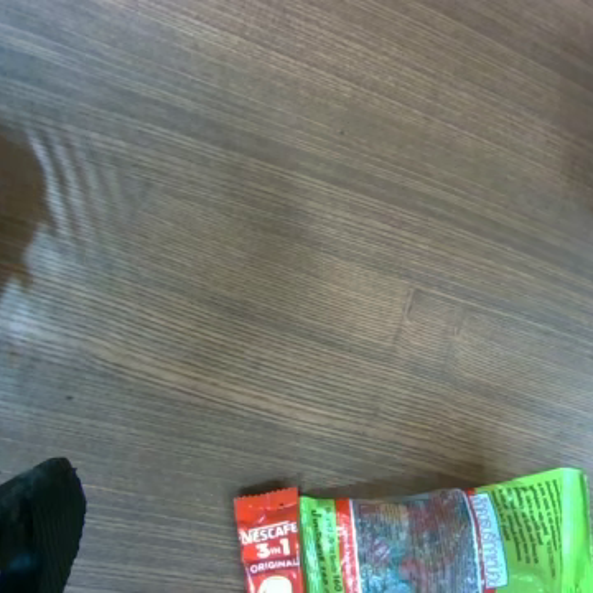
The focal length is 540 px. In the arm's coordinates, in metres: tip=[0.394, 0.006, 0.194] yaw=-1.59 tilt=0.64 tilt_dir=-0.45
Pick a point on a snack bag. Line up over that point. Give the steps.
Snack bag: pixel (490, 537)
Where the gripper would land: (234, 401)
Offset right in the picture ≈ 0.133 m
Offset up in the picture ≈ -0.070 m
Picture right, in the arm's axes = (cos(yaw), sin(yaw)) = (cos(-1.59), sin(-1.59)) = (-0.019, -1.000)
Picture up, in the arm's axes = (-sin(yaw), cos(yaw)) = (1.000, -0.019)
Move = offset right * picture right + offset up * picture up = 0.133 * (-0.019, -1.000) + (-0.070) * (1.000, -0.019) = (-0.073, -0.132) m
Target = tip + move = (0.394, 0.006) + (-0.073, -0.132) = (0.321, -0.126) m
Distance to move = sqrt((-0.073)^2 + (-0.132)^2) = 0.151 m
Already lined up (within 0.02 m)? 0.151 >= 0.02, so no
